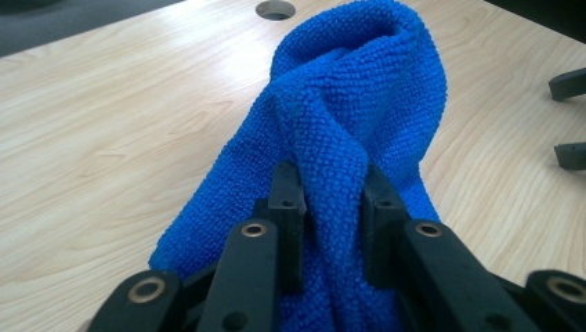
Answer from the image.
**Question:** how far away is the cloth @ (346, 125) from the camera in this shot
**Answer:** roughly 0.093 m

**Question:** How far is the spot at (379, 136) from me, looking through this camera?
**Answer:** roughly 0.110 m

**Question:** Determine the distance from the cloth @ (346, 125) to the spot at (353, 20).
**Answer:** roughly 0.037 m

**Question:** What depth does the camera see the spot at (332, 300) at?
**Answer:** roughly 0.081 m

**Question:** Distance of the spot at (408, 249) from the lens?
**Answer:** roughly 0.067 m

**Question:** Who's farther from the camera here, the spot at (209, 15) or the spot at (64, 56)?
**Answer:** the spot at (209, 15)

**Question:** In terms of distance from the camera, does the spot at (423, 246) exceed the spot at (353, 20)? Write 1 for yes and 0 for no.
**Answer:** 0

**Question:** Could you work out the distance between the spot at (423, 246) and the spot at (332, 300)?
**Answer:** roughly 0.031 m

